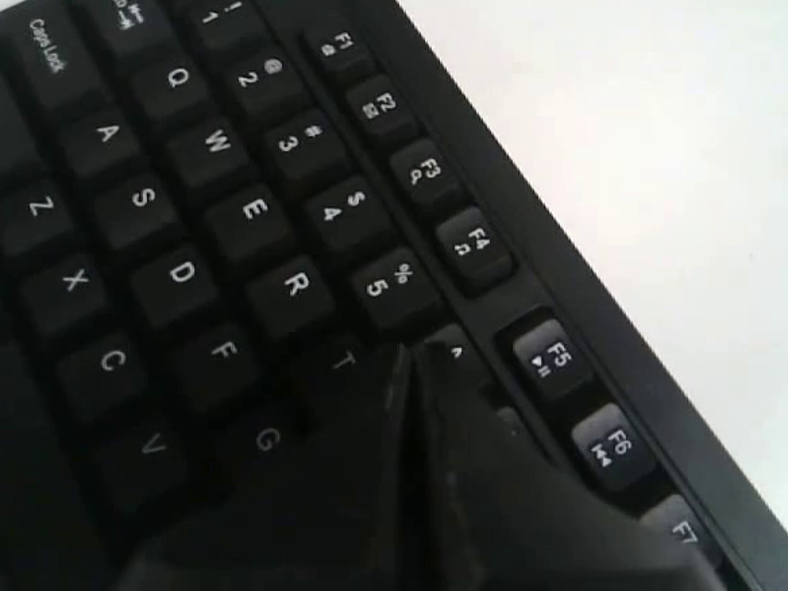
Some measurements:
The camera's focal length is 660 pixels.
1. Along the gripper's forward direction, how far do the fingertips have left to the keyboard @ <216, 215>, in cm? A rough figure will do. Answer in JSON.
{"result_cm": 3}
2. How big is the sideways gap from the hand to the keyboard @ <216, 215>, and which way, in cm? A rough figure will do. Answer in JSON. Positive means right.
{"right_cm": -4}
